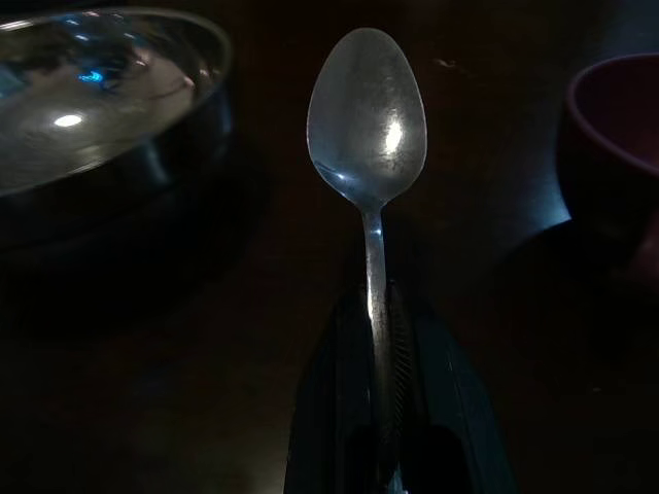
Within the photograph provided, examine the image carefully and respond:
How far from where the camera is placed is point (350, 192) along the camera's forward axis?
0.13 m

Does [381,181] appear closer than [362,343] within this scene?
No

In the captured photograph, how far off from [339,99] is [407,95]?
22mm

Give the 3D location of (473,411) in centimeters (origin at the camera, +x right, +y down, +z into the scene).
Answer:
(2.4, 2.8, 6.8)

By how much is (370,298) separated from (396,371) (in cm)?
1.8

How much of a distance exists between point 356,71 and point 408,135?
0.094 ft

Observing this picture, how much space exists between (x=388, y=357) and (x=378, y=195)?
5.8 centimetres

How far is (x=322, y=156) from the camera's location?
130mm

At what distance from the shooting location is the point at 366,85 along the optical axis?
0.461 feet

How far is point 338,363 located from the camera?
0.255 ft

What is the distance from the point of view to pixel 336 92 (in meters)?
0.14

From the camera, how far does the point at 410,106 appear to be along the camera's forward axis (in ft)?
0.45

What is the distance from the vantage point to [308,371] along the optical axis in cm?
7.8

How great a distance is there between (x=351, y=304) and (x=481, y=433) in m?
0.04

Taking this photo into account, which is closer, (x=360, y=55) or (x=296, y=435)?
(x=296, y=435)

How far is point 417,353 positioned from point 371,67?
9.7cm

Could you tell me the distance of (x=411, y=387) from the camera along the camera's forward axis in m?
0.07

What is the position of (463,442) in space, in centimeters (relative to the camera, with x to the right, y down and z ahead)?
(2.1, 3.1, 6.4)

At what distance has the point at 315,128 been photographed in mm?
135

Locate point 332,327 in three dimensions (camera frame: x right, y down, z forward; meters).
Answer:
(0.001, 0.018, 0.087)

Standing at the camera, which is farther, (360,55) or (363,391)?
(360,55)
